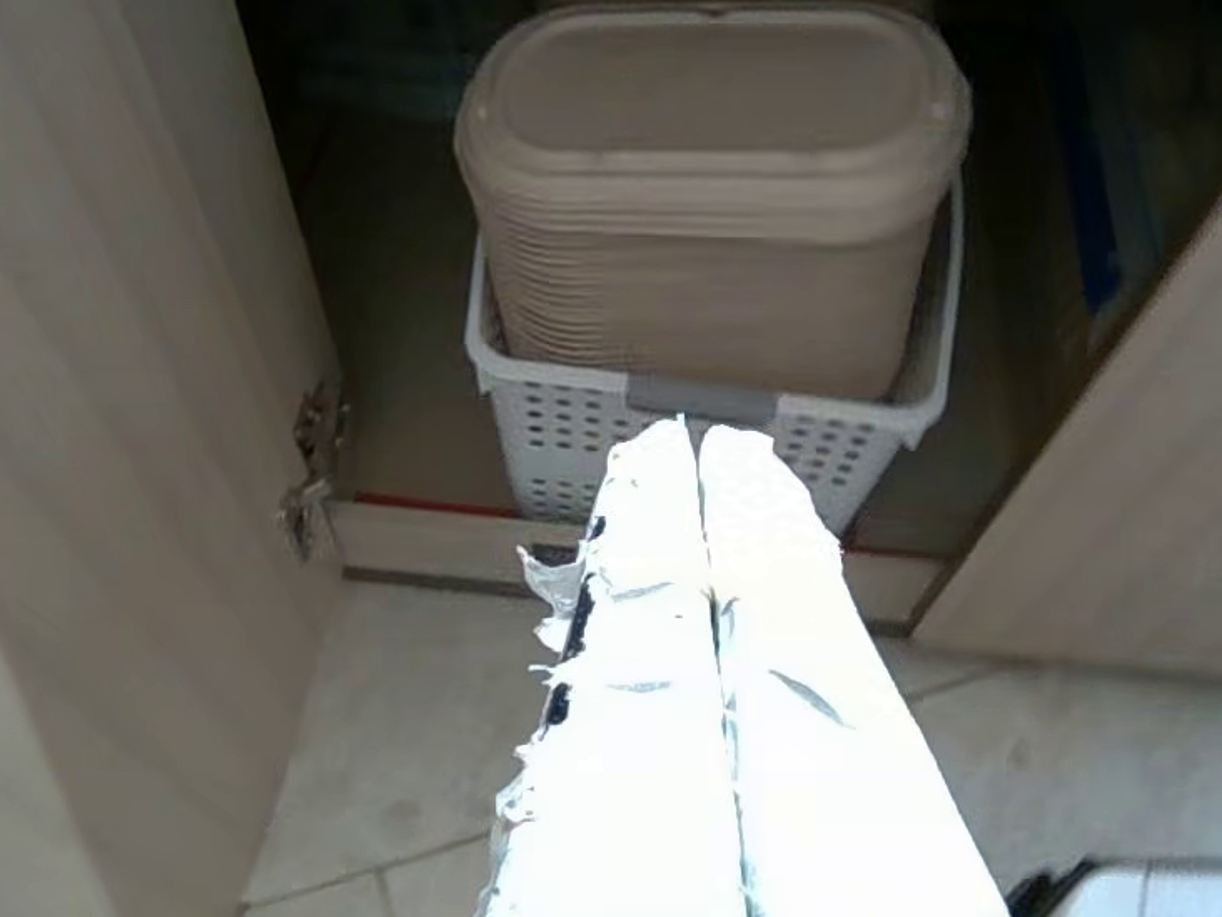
Prompt: In this photo, would you say the container @ x=710, y=152 is down or up from the white slotted basket @ x=570, y=411?
Response: up

Prompt: Suppose the fingers open to 41 cm. Is the container @ x=710, y=152 narrow enough to slip between them? Yes or no?
Response: yes

